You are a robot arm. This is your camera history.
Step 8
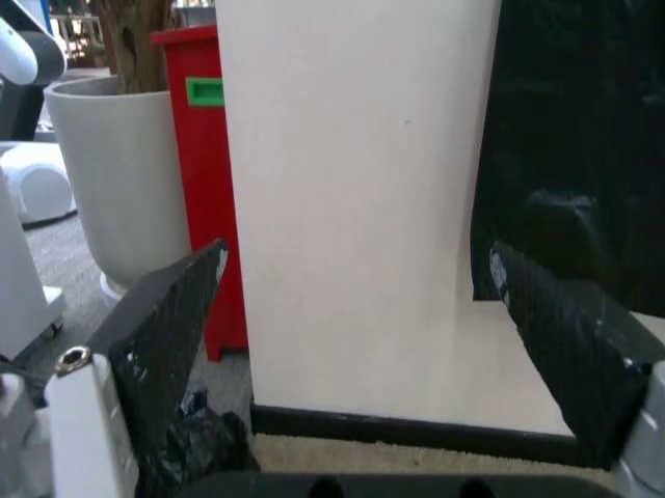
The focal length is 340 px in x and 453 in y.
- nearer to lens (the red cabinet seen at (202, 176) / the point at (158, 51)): the red cabinet seen at (202, 176)
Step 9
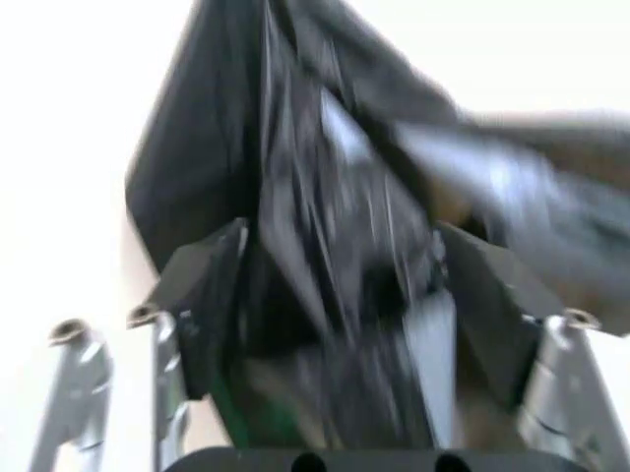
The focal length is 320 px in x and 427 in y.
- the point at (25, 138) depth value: 23.9 centimeters
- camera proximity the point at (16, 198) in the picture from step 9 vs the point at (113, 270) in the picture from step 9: the point at (16, 198) in the picture from step 9
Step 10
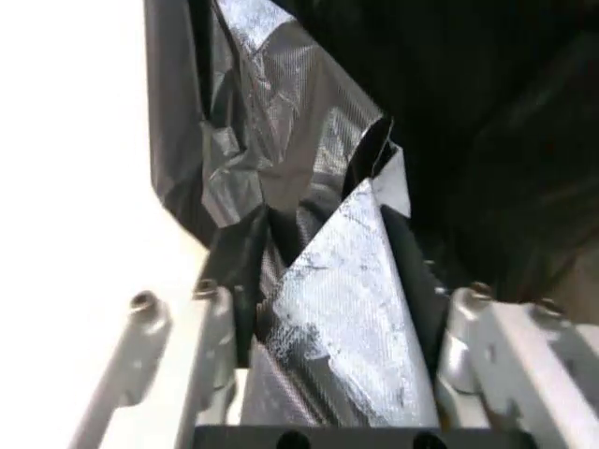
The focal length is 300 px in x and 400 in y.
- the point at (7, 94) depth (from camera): 18.7 centimeters
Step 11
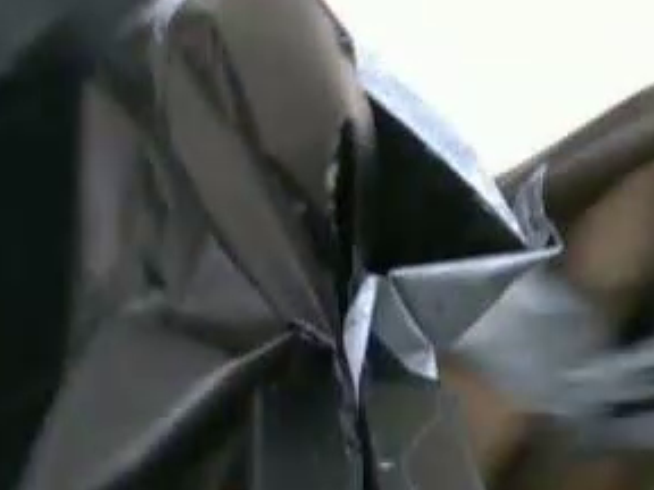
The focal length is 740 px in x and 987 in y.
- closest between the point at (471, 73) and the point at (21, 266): the point at (21, 266)
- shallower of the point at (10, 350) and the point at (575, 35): the point at (10, 350)
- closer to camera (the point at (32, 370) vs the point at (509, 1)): the point at (32, 370)
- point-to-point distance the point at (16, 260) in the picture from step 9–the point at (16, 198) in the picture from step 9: 3.9 centimeters
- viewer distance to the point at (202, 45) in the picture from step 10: 15.5 centimeters
